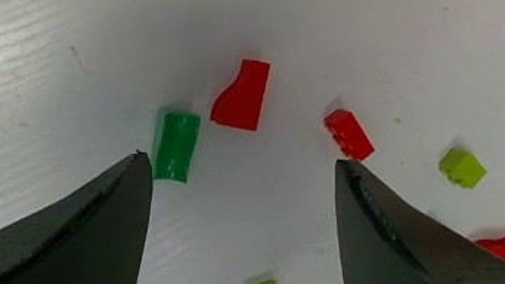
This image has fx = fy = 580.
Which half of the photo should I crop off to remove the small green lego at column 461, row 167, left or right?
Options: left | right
right
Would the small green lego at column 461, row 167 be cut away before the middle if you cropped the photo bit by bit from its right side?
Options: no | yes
yes
